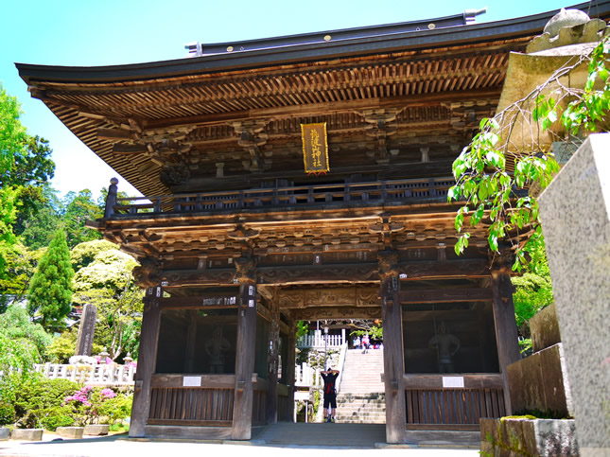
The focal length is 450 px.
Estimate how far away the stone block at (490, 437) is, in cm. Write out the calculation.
Edges: (489, 418), (489, 456)
True size ~ 38.8 cm
Size in pixels = 456 - 418 = 38 px
Distance = focal length * true size / size in pixels = 450 * 38.8 / 38 = 459.5 cm
